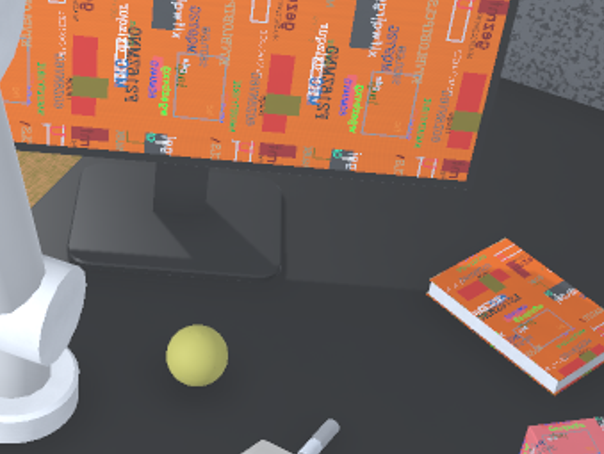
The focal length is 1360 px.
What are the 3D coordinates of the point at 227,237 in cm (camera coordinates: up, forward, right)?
(-1.1, 143.2, -7.8)

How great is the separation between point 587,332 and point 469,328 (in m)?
0.118

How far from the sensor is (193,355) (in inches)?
48.76

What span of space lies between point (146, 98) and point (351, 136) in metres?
0.209

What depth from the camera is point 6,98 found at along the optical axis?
4.409ft

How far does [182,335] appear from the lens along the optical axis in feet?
4.103

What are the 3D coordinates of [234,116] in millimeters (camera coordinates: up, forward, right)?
(110, 1362, -68)

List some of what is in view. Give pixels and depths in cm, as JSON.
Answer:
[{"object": "ball", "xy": [196, 355], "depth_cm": 123.9}]

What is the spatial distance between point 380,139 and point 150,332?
0.988 feet

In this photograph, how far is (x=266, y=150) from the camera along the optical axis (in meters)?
1.389

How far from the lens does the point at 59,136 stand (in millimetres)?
1374

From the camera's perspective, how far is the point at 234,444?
1227 millimetres

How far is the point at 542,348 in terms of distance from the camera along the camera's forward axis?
52.85 inches

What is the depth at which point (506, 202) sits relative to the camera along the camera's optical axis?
61.23 inches

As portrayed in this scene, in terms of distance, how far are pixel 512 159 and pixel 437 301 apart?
289 mm
